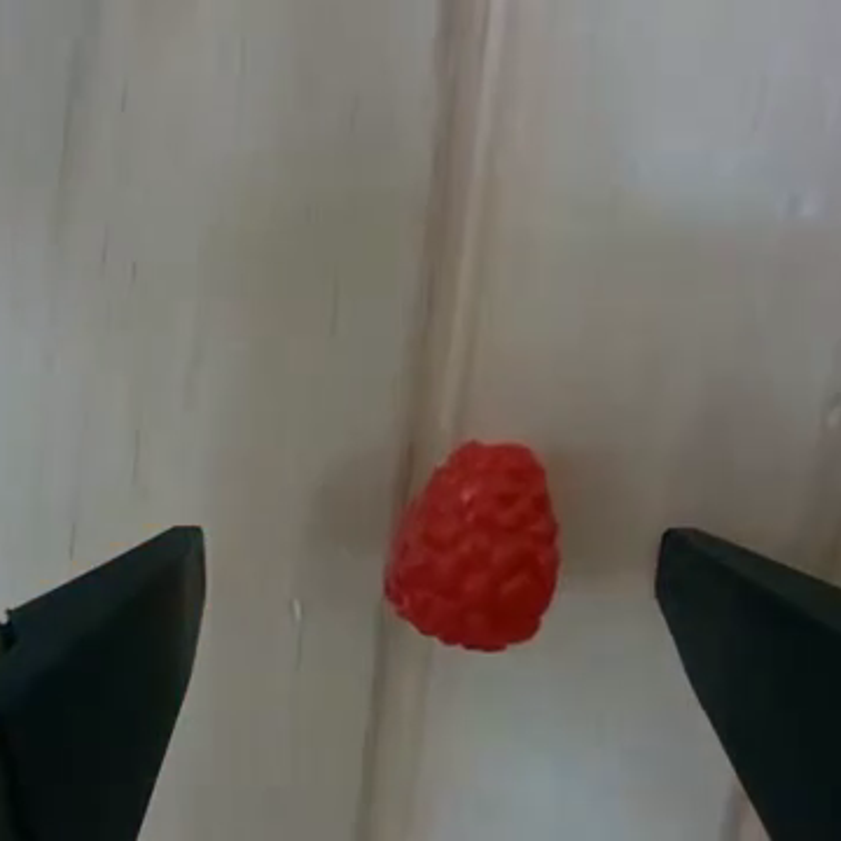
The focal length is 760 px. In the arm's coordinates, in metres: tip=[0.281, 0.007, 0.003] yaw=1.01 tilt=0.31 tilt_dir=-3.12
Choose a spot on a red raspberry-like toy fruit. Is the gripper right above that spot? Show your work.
Red raspberry-like toy fruit: pixel (477, 543)
Spot straight below the gripper: (438, 560)
Error right in the image ≈ 0.006 m
Error up in the image ≈ 0.006 m
Image right, in the arm's axes = (cos(yaw), sin(yaw)) = (cos(1.01), sin(1.01)) = (0.532, 0.847)
Image up, in the arm's axes = (-sin(yaw), cos(yaw)) = (-0.847, 0.532)
Move = error right × image right + error up × image up = 0.006 × (0.532, 0.847) + 0.006 × (-0.847, 0.532) = (-0.002, 0.008) m
New position = tip + move = (0.281, 0.007) + (-0.002, 0.008) = (0.279, 0.015) m
Length of the move = √((-0.002)² + 0.008²) = 0.008 m
Lined up (within 0.02 m)? 0.008 < 0.02, so yes
